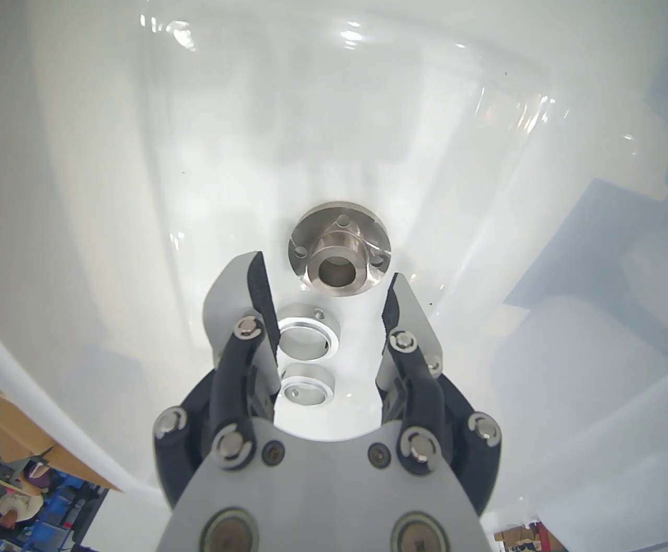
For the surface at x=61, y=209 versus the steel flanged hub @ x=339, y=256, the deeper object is the surface at x=61, y=209.
